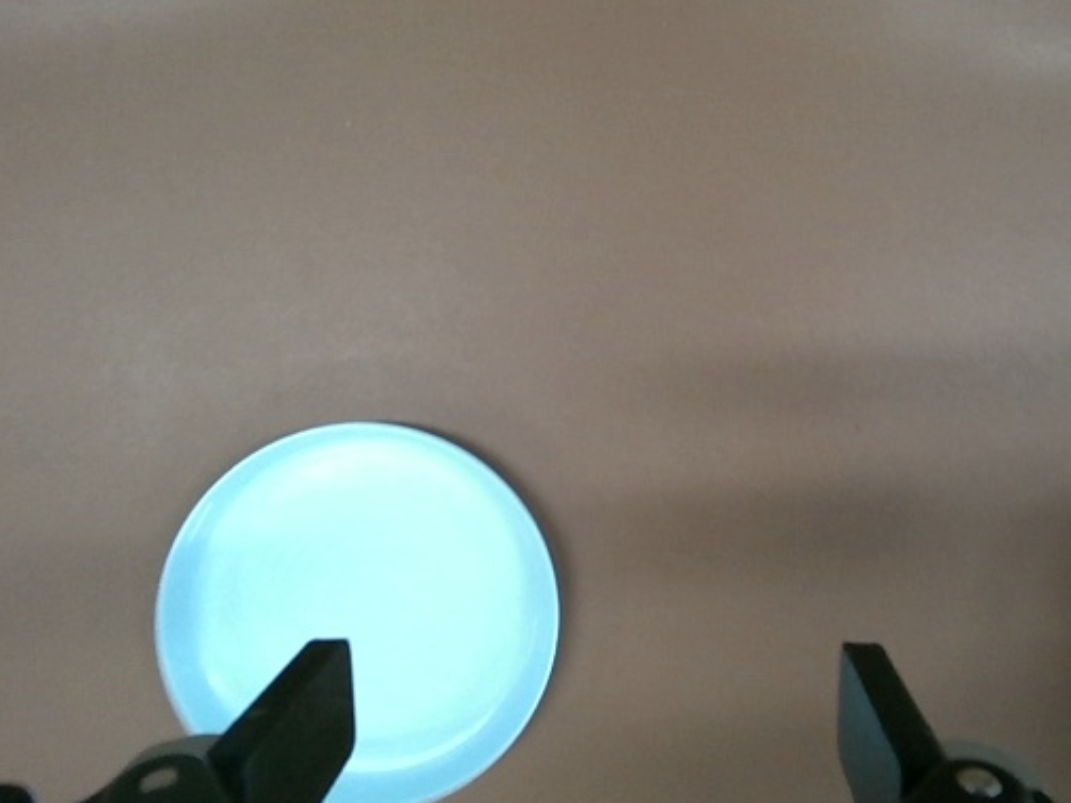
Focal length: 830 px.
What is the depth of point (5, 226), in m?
0.389
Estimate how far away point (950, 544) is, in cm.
42.7
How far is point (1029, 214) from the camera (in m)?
0.428
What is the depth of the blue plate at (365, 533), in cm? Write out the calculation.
Actual span ~ 18.5 cm
Opposite edges: (195, 510), (531, 715)
Apparent span = sqrt((531 - 195)**2 + (715 - 510)**2) = 394 px
Distance = focal length * actual span / apparent span = 830 * 18.5 / 394 = 39.0 cm
